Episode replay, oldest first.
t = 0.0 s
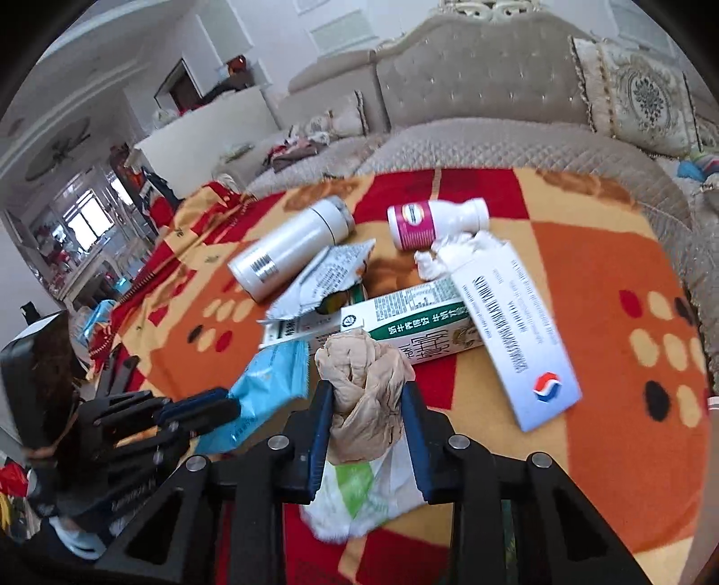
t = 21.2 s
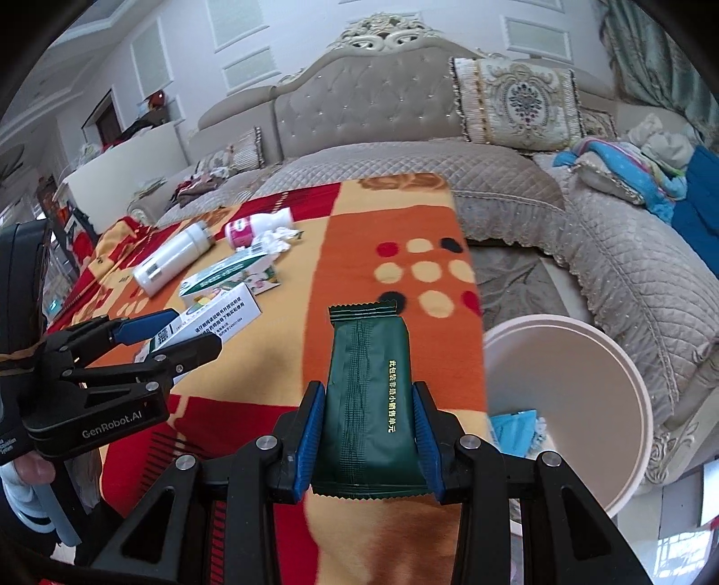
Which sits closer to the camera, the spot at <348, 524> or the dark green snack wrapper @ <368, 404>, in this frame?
The dark green snack wrapper @ <368, 404>.
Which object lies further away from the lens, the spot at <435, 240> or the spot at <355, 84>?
The spot at <355, 84>.
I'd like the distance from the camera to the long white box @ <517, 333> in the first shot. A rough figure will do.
14 centimetres.
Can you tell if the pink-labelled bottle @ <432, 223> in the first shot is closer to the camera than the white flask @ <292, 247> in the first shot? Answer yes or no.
Yes.
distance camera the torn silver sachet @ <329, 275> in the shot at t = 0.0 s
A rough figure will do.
23 centimetres.
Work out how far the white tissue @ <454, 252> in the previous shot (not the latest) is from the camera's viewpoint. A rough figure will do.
15 centimetres.
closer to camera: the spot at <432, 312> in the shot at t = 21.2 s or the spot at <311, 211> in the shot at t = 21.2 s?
The spot at <432, 312> in the shot at t = 21.2 s.
